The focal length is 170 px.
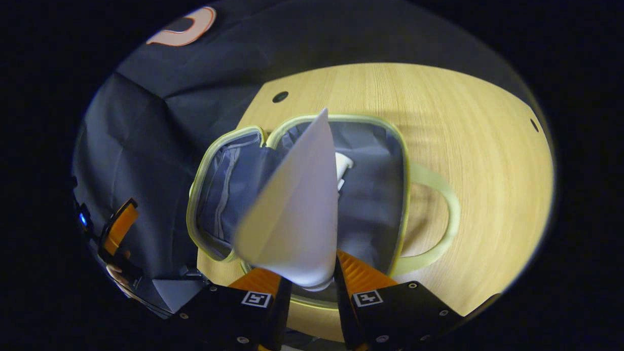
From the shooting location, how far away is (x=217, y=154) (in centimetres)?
36.5

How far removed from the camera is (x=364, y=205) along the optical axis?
0.748 ft

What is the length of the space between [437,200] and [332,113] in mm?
228

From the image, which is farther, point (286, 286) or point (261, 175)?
point (261, 175)

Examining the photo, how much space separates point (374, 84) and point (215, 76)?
491 millimetres

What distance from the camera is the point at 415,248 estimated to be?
186mm

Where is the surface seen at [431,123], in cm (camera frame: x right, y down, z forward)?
(23.2, -11.9, 23.9)

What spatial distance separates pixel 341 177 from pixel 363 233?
103mm

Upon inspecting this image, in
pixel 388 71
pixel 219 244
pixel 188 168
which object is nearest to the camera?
pixel 219 244

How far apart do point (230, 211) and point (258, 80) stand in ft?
1.604

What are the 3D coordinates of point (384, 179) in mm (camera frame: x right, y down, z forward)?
(107, 6, 223)

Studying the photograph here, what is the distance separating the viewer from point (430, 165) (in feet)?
0.720

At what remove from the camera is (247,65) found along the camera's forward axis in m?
0.352

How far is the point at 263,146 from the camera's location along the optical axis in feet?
0.866

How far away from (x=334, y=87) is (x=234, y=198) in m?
0.381

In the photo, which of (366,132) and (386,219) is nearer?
(386,219)

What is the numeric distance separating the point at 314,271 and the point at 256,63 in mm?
546

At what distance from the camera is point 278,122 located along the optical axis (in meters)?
0.391

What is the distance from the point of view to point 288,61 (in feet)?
1.188

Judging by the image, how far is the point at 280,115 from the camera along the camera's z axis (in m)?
0.396

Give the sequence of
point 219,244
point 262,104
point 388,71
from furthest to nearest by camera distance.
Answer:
point 262,104 > point 388,71 > point 219,244

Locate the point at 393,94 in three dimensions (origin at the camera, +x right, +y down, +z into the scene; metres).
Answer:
(0.182, -0.207, 0.289)
